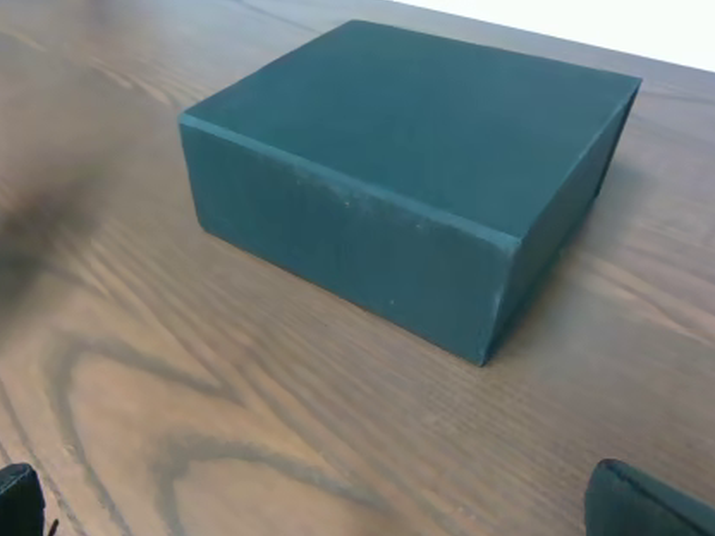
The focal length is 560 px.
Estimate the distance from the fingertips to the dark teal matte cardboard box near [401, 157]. 21.3 cm from the fingertips.
